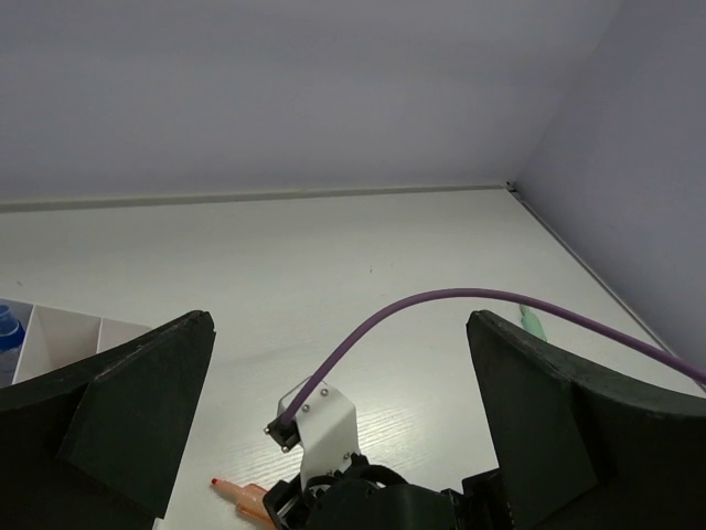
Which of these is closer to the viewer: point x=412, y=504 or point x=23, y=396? Point x=23, y=396.
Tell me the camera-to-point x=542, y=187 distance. 38.7 inches.
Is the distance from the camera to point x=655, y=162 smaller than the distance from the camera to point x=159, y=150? No.
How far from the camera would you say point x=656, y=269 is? 30.8 inches.
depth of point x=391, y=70 27.7 inches.
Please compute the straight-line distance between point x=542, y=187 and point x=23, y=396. 41.4 inches.
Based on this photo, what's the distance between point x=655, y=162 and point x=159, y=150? 33.1 inches.
